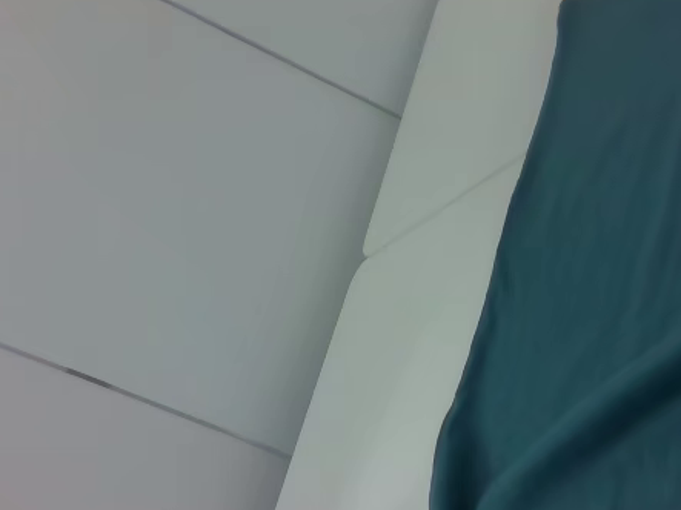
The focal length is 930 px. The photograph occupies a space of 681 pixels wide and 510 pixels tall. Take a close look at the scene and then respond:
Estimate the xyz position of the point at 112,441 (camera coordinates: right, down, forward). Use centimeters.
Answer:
(-22.0, 18.1, 89.4)

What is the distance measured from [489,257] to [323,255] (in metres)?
0.37

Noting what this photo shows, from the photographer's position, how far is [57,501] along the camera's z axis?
864mm

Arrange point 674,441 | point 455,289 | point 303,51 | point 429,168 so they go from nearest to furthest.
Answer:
point 674,441 → point 455,289 → point 429,168 → point 303,51

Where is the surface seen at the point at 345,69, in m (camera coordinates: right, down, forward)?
(0.005, -0.209, 1.059)

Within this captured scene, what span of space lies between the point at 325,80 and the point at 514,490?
67.9 centimetres

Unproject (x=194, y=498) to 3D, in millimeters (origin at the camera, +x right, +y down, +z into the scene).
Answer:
(-144, 240, 910)

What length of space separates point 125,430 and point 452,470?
1.498ft

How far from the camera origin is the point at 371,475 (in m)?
0.70

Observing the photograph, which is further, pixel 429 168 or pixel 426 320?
pixel 429 168

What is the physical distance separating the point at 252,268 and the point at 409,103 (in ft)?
0.84

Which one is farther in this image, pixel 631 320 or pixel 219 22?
pixel 219 22

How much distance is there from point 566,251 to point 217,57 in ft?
1.89

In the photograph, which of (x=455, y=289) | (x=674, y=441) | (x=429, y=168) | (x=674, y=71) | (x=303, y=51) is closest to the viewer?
(x=674, y=441)

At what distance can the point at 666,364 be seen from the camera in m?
0.38

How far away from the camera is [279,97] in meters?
1.03

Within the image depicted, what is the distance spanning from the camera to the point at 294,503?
847 millimetres

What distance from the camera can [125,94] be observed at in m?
0.96

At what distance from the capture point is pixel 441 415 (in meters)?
0.62

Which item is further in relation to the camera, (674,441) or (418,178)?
(418,178)

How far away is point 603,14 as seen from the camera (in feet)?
2.06

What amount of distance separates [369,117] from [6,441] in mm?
518

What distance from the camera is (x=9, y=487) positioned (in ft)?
2.80
